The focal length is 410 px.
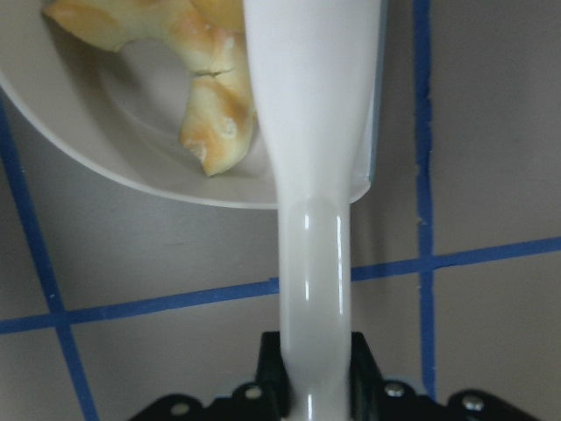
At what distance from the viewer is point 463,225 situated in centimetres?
25.9

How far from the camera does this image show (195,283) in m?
0.261

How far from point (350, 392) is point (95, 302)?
19.2 cm

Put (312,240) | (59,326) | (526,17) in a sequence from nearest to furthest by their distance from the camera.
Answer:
(312,240) → (526,17) → (59,326)

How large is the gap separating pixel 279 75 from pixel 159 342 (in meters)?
0.224

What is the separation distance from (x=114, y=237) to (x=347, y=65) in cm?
19.6

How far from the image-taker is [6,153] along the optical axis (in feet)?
0.764

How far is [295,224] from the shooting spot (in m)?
0.112

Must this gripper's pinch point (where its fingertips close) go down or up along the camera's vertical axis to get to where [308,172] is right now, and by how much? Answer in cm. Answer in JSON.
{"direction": "up", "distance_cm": 7.0}

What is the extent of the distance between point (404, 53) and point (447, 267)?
5.39 inches

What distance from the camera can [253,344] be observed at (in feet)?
0.907

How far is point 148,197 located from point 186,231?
31 mm

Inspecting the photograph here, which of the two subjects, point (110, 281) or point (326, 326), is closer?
point (326, 326)

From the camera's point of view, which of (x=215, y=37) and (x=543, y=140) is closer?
(x=215, y=37)

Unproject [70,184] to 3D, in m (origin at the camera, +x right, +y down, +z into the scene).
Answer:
(-0.128, -0.014, 0.240)

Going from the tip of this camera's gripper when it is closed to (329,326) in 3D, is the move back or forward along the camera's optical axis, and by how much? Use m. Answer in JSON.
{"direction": "back", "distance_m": 0.045}

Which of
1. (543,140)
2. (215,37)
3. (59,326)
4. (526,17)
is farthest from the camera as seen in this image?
(59,326)

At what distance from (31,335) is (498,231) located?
1.032 ft

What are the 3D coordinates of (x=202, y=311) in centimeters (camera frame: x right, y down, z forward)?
(-5.5, 6.9, 26.7)

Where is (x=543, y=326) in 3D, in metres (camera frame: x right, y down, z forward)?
(0.179, 0.083, 0.280)

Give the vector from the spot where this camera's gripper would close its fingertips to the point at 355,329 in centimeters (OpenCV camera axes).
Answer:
(3.7, 2.3, 11.6)

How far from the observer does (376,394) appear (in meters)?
0.112

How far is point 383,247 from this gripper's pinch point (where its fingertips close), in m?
0.119

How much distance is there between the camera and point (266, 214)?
25.0 cm

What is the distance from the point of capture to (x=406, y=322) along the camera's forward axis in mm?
276

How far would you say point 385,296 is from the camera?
27.0cm
